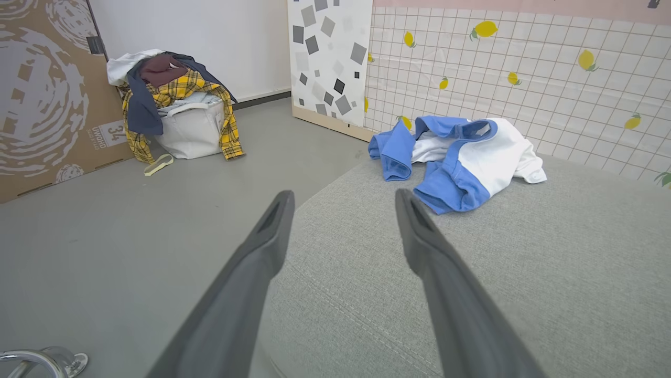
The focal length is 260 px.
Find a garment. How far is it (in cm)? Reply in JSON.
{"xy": [161, 70], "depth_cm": 97.0}
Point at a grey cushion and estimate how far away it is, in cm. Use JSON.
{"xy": [562, 244], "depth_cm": 27.6}
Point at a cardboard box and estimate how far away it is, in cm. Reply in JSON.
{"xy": [61, 124], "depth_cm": 92.5}
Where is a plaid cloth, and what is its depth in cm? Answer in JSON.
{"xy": [190, 83], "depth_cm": 101.9}
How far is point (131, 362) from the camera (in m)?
0.490
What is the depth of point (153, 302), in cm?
60.3
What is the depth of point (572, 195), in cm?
35.0
